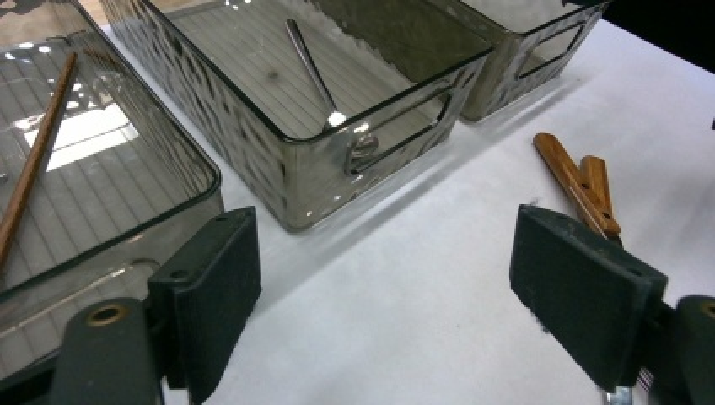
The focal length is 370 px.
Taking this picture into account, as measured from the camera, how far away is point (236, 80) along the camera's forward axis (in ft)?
0.93

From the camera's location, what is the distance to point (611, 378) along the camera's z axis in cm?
7.0

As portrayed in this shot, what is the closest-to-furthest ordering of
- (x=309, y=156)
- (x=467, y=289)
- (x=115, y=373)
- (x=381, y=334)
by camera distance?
(x=115, y=373) → (x=309, y=156) → (x=381, y=334) → (x=467, y=289)

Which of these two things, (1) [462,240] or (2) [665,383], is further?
(1) [462,240]

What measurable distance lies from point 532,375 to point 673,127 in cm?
29.6

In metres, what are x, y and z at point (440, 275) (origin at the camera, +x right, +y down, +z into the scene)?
(0.048, 0.042, 0.211)

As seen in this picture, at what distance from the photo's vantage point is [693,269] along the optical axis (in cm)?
23.9

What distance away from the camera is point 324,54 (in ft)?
1.05

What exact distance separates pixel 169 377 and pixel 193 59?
0.546 feet

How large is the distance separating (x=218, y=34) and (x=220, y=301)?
30.7 centimetres

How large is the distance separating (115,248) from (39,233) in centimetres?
11.4

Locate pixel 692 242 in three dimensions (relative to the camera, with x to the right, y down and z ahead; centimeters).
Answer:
(23.4, 2.7, 25.4)

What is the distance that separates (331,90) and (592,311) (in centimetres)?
25.5

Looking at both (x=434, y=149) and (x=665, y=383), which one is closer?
(x=665, y=383)

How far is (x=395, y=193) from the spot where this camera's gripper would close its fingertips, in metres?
0.13

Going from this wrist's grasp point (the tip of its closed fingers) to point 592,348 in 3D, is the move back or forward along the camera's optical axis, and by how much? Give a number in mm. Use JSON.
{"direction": "back", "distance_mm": 40}

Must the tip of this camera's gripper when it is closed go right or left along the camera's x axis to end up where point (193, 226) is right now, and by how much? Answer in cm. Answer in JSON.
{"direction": "left", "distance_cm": 6.9}

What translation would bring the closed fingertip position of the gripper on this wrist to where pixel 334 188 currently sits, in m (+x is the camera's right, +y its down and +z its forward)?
(-0.022, -0.015, 0.088)

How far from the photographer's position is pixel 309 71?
301 mm

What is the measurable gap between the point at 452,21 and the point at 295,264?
0.18m

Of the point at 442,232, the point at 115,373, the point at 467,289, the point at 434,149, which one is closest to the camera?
the point at 115,373

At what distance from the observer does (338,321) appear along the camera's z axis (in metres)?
0.19

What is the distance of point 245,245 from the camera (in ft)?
0.29

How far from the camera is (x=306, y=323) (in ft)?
0.61

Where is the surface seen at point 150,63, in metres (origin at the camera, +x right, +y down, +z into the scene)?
(-0.145, -0.098, 0.255)

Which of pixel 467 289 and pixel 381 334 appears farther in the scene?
pixel 467 289

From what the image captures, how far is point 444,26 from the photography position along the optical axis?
242 mm
